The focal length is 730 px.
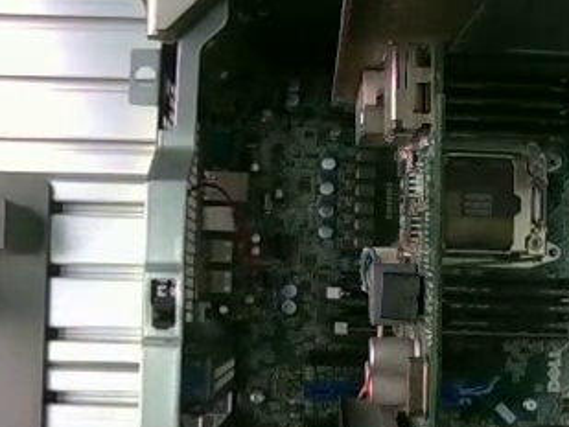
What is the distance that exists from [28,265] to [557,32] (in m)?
0.345

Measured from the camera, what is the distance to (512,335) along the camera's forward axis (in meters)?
0.424

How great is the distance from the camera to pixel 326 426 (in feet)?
1.390

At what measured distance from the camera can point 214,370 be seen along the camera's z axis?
1.108 ft

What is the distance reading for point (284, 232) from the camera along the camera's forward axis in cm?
44.1

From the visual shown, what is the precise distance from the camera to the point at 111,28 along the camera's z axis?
1.585 ft

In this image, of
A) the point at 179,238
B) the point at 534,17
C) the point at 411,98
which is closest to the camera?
the point at 411,98

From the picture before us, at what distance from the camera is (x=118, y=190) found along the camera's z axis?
469 millimetres

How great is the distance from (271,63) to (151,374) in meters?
0.231

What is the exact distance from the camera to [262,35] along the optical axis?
1.455 feet

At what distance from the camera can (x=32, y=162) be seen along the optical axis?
18.74 inches

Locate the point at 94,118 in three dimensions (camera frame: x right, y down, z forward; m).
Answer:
(-0.119, -0.059, 0.476)

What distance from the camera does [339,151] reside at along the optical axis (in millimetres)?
445

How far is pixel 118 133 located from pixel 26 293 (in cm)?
11.6

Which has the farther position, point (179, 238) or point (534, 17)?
point (534, 17)

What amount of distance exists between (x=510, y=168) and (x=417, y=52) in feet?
1.054

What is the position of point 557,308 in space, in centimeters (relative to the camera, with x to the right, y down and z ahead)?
(16.5, 5.7, 42.5)

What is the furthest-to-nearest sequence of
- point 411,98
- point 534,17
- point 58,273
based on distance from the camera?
point 58,273
point 534,17
point 411,98

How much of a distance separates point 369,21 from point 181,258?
0.181 metres

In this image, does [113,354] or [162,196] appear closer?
[162,196]

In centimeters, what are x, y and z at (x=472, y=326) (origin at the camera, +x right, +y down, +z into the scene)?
(11.3, 6.8, 42.6)

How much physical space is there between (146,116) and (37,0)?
0.104 m

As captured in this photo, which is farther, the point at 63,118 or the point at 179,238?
the point at 63,118
